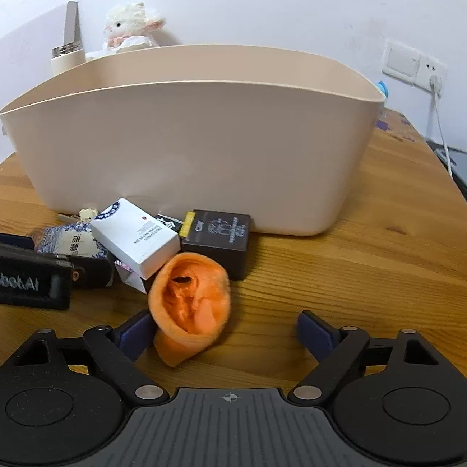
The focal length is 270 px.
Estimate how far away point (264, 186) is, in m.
0.159
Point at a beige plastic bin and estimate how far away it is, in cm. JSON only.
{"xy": [264, 133], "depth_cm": 12.9}
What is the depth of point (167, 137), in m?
0.135
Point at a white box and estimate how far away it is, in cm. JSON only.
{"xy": [134, 237], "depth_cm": 15.1}
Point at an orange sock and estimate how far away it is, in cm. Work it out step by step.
Position in the image: (188, 297)
Endpoints: (182, 253), (197, 353)
Size in pixels = √((197 − 182)² + (353 − 253)²) = 101 px
Physical size ≈ 5.7 cm
Distance = focal length × physical size ÷ size in pixels = 270 × 5.7 ÷ 101 = 15.2 cm
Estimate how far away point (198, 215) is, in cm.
17.4
